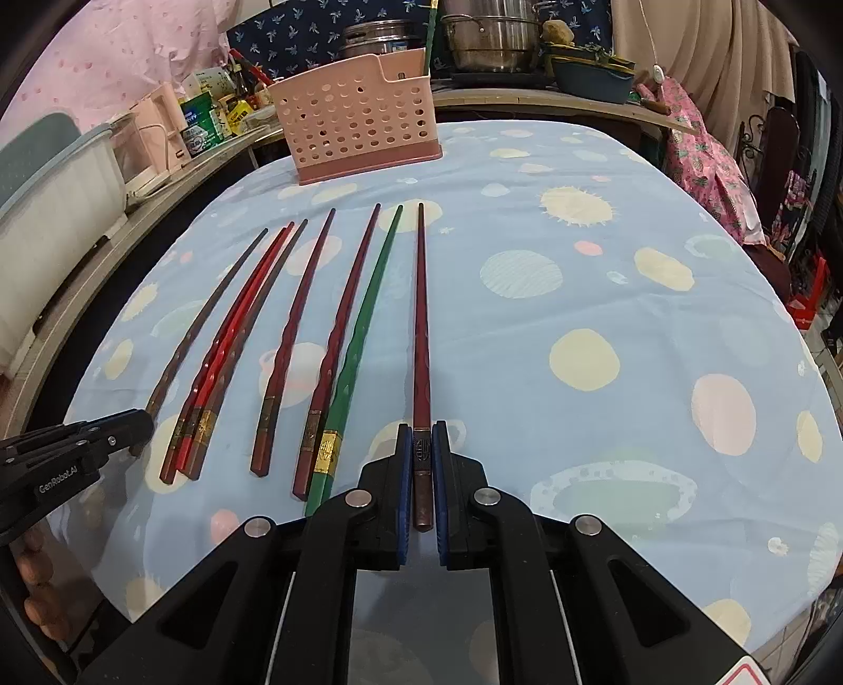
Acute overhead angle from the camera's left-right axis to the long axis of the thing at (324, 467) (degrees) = 79
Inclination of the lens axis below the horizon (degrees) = 49
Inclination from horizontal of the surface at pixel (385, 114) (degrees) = 89
